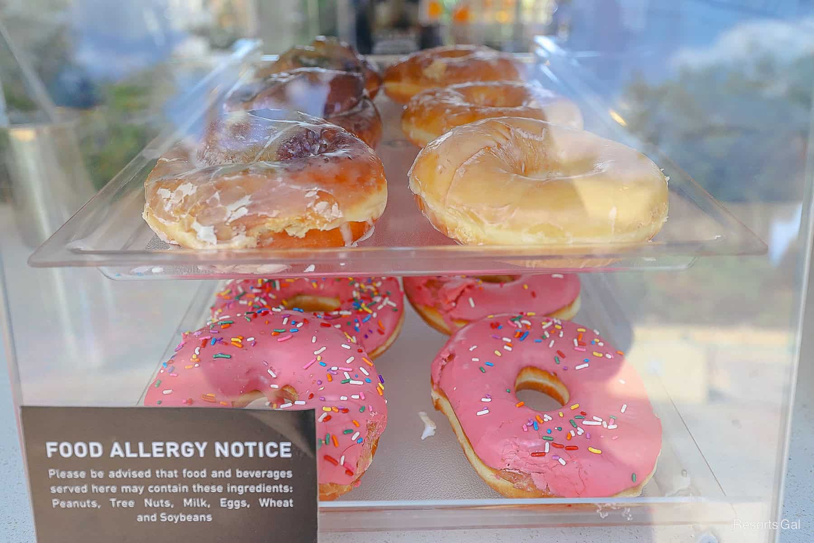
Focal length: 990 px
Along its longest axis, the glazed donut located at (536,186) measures 9.8 centimeters.
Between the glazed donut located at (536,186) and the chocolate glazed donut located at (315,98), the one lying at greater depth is the chocolate glazed donut.
